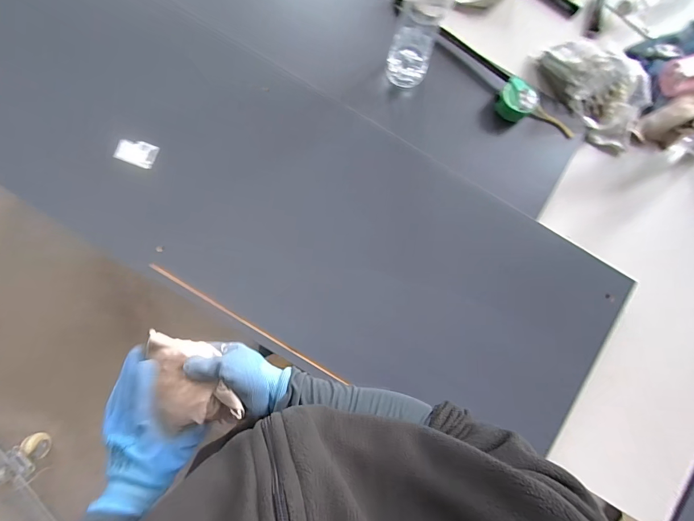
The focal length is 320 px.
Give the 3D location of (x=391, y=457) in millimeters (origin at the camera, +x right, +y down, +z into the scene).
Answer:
(32, 144, 236)

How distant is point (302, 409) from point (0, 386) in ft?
5.601

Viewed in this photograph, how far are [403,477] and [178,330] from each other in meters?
1.529

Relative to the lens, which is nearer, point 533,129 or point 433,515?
point 433,515

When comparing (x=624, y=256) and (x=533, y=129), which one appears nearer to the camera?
(x=533, y=129)

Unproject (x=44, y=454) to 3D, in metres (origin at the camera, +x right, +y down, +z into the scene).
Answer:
(-1.135, 0.728, 1.211)

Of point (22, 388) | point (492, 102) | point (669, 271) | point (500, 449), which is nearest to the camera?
point (500, 449)

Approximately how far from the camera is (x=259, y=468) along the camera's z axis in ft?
0.753

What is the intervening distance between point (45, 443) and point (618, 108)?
2.036 meters

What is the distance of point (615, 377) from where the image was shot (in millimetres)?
767

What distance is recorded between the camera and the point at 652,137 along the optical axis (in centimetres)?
62.5

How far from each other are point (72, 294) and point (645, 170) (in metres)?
1.996

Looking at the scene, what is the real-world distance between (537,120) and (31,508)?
76.28 inches

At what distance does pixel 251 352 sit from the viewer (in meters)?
0.401

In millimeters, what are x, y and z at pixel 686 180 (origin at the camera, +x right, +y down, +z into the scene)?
(797, -187, 758)

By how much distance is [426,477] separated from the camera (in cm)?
21.4

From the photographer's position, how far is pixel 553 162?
601 millimetres

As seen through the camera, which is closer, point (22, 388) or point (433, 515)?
point (433, 515)

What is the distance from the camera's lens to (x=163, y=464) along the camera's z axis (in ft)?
1.315

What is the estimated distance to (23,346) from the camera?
4.411 ft

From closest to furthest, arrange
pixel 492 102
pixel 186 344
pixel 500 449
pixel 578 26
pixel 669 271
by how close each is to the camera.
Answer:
pixel 500 449, pixel 186 344, pixel 492 102, pixel 578 26, pixel 669 271

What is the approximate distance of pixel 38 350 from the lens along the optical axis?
4.465 ft

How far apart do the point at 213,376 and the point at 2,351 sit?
1.580m
